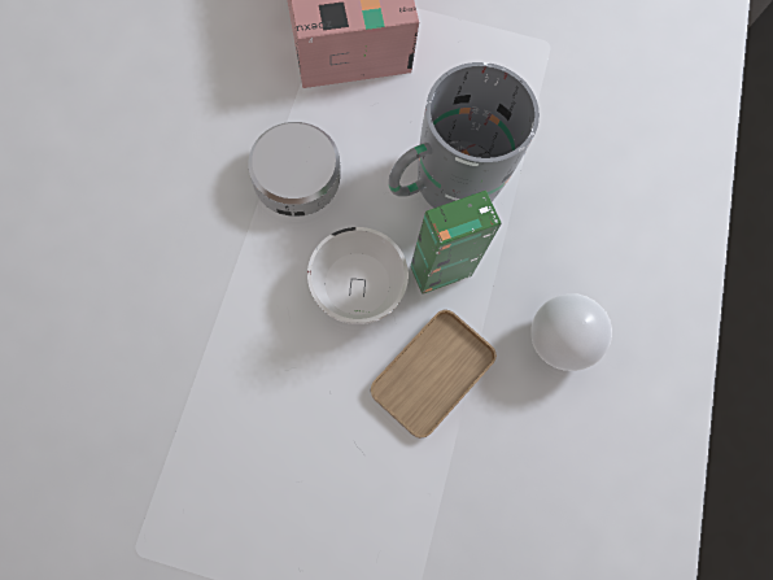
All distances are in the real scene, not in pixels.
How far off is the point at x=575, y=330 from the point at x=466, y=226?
13.1 centimeters

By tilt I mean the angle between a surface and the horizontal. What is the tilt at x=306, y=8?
0 degrees

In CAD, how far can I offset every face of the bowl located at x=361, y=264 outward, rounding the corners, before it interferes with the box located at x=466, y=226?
0.9 centimeters

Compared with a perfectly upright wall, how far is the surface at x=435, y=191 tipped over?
4 degrees

